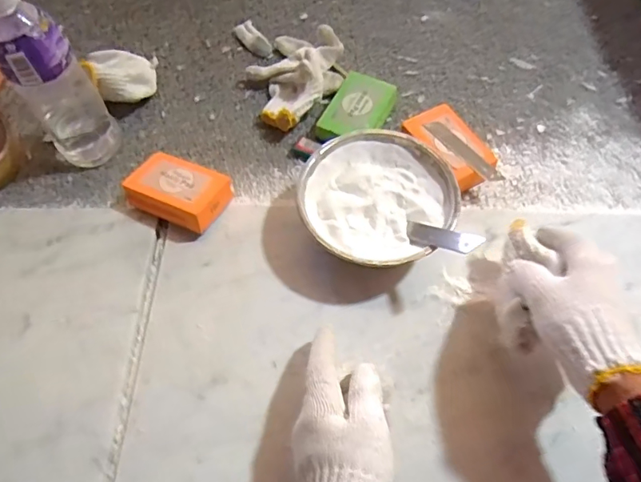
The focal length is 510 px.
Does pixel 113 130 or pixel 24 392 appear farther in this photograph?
pixel 113 130

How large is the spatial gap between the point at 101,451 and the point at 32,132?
0.396 m

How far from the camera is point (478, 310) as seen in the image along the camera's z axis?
0.466 m

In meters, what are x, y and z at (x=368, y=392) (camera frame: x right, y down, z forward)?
(0.035, 0.111, 0.374)

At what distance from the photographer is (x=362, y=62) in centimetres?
65.4

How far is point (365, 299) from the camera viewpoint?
0.475 metres

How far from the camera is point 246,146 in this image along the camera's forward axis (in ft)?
1.918

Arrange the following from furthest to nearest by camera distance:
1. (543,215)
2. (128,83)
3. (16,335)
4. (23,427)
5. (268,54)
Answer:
(268,54)
(128,83)
(543,215)
(16,335)
(23,427)

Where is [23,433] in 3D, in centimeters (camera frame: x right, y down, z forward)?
(-24.1, 15.6, 41.6)

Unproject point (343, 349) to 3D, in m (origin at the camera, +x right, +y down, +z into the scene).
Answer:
(0.020, 0.096, 0.453)

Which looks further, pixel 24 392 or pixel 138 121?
pixel 138 121

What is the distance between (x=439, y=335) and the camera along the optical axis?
1.511ft

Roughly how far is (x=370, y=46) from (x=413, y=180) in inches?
10.27

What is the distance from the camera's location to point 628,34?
0.689m

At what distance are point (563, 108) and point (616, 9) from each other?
0.738 ft

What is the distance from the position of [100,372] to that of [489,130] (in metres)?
0.481

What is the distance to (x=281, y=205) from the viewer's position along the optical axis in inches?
21.13

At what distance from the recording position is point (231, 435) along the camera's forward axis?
41.9 centimetres

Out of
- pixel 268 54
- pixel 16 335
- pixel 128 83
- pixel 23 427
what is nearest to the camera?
pixel 23 427

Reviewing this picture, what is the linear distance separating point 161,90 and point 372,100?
0.263m

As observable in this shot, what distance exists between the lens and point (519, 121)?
601 millimetres

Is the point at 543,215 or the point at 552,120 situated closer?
the point at 543,215

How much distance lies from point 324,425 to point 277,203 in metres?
0.256
